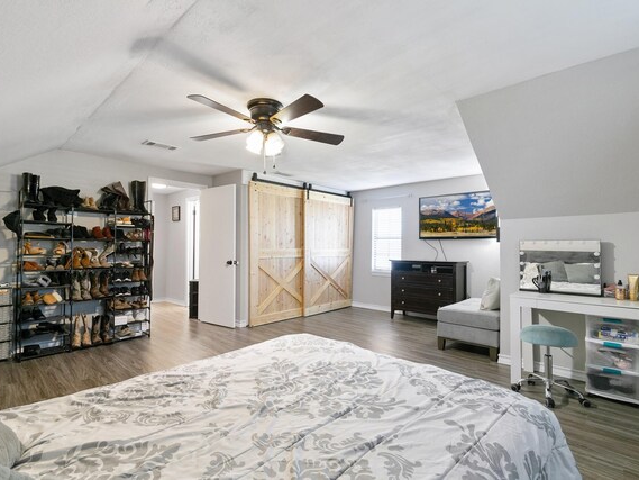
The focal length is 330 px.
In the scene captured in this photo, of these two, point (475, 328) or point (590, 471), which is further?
point (475, 328)

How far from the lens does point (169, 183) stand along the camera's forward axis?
525cm

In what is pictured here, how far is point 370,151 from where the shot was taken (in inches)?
168

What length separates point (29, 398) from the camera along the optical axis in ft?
8.83

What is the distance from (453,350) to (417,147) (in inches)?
101

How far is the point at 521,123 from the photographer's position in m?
2.83

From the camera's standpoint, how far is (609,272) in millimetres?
3276

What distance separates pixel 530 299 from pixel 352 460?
287 centimetres

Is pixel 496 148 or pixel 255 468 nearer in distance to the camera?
pixel 255 468

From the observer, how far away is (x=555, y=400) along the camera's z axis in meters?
2.93

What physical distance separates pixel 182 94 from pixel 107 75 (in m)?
0.57

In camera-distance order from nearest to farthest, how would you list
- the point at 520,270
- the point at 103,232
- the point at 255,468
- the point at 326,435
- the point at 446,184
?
the point at 255,468 → the point at 326,435 → the point at 520,270 → the point at 103,232 → the point at 446,184

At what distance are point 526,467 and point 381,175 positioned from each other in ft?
16.3

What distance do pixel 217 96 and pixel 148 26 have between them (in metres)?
0.93

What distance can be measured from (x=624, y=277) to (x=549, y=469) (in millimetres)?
2750

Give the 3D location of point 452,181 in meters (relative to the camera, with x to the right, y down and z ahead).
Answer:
(2.31, -1.02, 5.92)

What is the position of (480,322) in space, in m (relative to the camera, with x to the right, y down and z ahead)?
(1.88, 0.96, 3.99)

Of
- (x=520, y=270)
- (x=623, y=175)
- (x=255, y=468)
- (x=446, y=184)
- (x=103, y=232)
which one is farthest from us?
(x=446, y=184)

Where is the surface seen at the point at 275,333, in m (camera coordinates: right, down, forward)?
(-0.66, 1.40, 4.98)

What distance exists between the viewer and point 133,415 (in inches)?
51.6

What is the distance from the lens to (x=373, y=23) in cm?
182

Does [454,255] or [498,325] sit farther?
[454,255]

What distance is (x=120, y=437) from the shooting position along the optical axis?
3.75 feet
